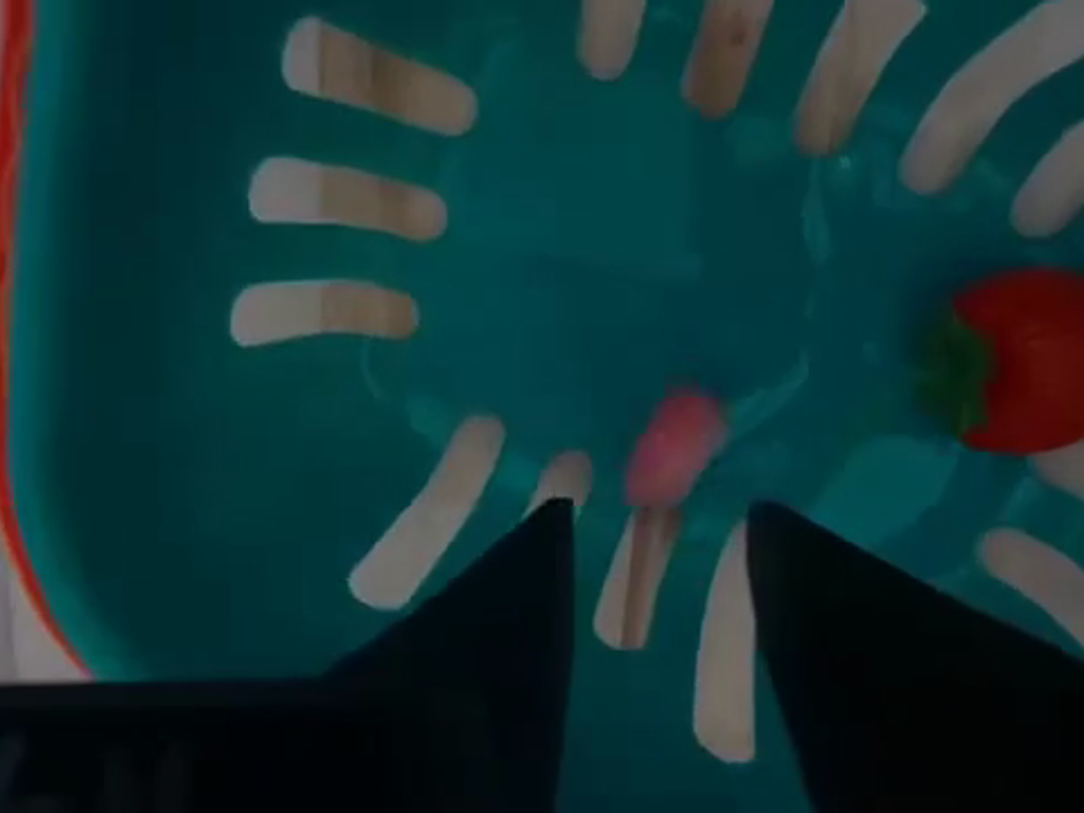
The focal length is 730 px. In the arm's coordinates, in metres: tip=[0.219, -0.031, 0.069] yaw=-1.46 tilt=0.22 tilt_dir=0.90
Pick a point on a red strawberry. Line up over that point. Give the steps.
Red strawberry: at (1033, 357)
Going straight down, the gripper lands at: (687, 430)
Offset right in the picture ≈ 0.076 m
Offset up in the picture ≈ 0.021 m
Picture right, in the arm's axes = (cos(yaw), sin(yaw)) = (cos(-1.46), sin(-1.46)) = (0.111, -0.994)
Picture up, in the arm's axes = (-sin(yaw), cos(yaw)) = (0.994, 0.111)
Move = offset right × picture right + offset up × picture up = 0.076 × (0.111, -0.994) + 0.021 × (0.994, 0.111) = (0.029, -0.073) m
Target = tip + move = (0.219, -0.031) + (0.029, -0.073) = (0.248, -0.104) m
Length of the move = √(0.029² + (-0.073)²) = 0.079 m
Lined up already (within 0.02 m)? 0.079 ≥ 0.02, so no
